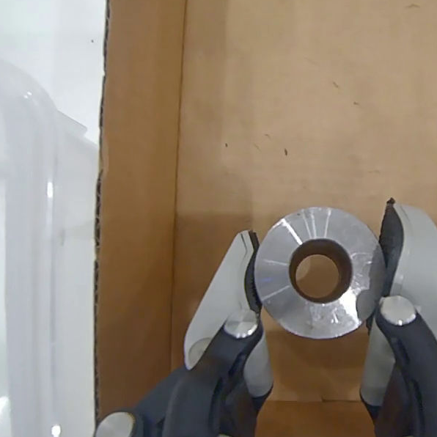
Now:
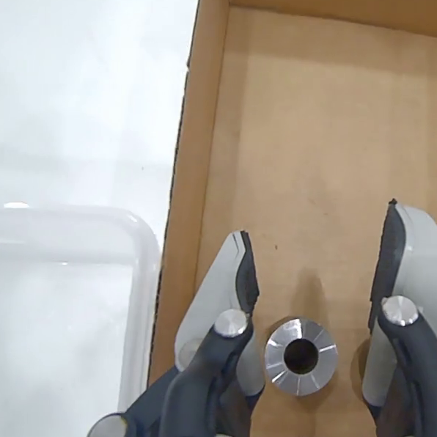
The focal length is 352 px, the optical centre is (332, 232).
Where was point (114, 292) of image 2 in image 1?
[72, 215]
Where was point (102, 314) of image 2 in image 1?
[59, 243]
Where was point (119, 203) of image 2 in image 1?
[66, 92]
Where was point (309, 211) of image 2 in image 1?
[332, 99]
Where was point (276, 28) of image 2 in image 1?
out of view
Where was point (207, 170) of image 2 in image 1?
[184, 39]
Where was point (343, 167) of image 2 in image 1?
[380, 34]
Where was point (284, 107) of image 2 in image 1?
out of view
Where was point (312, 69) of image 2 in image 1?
out of view
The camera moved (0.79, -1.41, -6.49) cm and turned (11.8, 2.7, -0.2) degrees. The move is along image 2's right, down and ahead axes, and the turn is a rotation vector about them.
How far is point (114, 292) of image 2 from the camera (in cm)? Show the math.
In image 1: (72, 215)
Lens distortion: too large to triangulate
Depth ≈ 21.9 cm
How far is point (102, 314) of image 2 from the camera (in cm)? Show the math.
In image 1: (59, 243)
Lens distortion: too large to triangulate
Depth ≈ 21.6 cm
